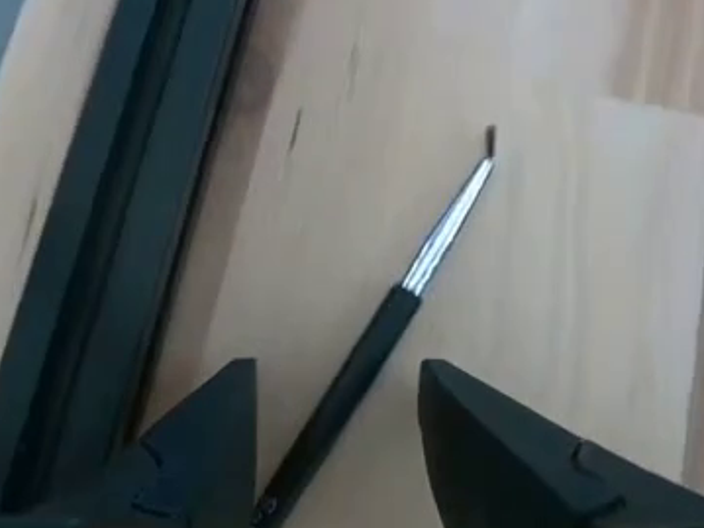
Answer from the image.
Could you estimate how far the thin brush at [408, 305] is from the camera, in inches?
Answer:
4.4 in.
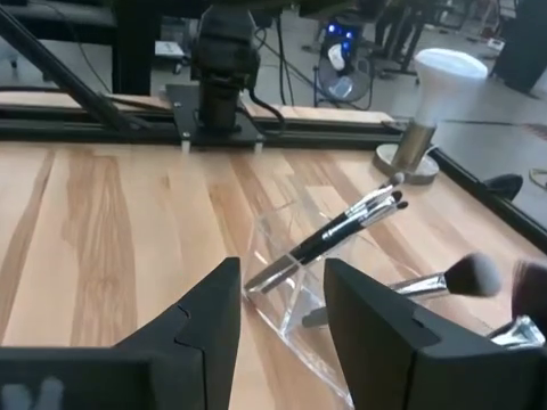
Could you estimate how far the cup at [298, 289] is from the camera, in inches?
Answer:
12.4 in.
